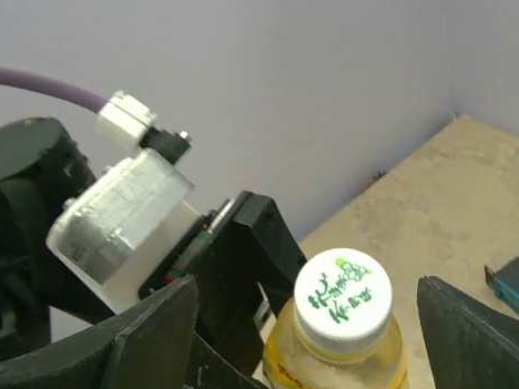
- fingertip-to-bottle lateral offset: 0.8 cm to the right
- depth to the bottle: 13.9 cm
